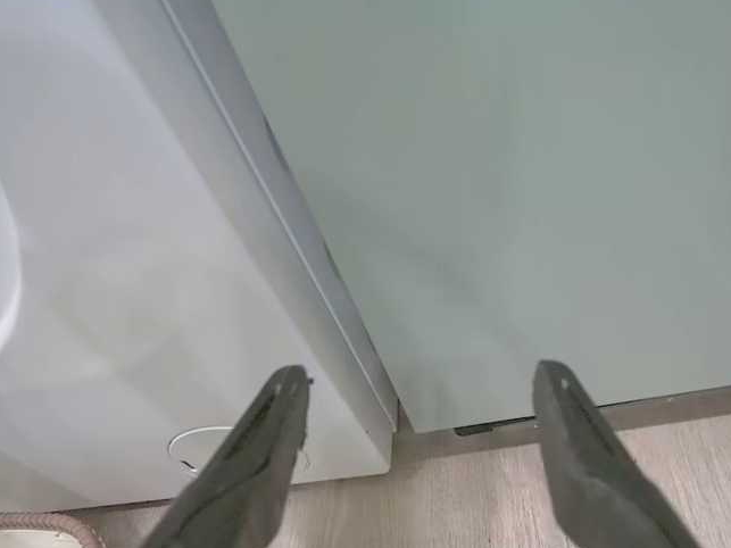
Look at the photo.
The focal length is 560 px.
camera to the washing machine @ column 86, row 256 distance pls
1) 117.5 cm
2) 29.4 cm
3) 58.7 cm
2
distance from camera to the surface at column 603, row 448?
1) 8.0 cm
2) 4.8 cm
1
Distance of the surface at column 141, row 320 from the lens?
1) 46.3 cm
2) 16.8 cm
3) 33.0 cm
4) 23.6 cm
3
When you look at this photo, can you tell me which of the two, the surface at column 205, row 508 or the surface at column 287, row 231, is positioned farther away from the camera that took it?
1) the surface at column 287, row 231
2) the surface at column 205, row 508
1
